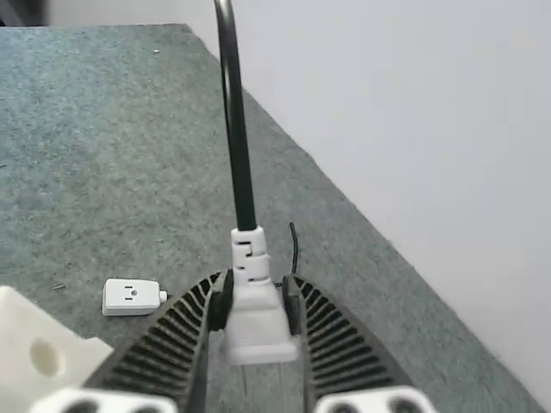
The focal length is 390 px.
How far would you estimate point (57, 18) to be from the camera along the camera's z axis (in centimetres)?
113.2

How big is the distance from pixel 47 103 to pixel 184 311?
0.49 metres

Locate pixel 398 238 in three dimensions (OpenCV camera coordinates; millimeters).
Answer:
(168, 47, 574)

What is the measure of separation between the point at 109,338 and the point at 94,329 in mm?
16

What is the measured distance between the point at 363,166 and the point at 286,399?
0.34 meters

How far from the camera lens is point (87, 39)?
1.944 ft

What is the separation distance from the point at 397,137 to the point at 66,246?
0.42 metres

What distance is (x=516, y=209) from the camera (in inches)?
17.94

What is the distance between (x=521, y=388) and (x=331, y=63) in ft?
1.66

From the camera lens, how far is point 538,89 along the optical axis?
1.341ft

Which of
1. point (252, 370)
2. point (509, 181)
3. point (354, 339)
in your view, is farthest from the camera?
point (509, 181)

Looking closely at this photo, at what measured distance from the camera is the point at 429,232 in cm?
53.8

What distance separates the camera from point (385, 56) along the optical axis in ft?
1.66

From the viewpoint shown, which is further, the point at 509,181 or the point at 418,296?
the point at 418,296

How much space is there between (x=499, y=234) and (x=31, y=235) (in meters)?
0.52

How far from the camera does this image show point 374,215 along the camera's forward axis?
1.932ft

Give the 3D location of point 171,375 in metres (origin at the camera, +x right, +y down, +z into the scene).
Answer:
(-0.022, 0.033, 0.077)

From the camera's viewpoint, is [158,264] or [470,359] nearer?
[158,264]

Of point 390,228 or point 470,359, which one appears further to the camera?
point 390,228

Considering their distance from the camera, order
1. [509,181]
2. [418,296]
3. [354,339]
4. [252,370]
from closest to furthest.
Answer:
[354,339]
[252,370]
[509,181]
[418,296]

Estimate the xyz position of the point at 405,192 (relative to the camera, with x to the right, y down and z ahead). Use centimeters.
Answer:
(16.9, -2.1, 54.5)

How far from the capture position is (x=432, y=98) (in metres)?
0.48

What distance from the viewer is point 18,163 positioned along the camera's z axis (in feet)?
1.39
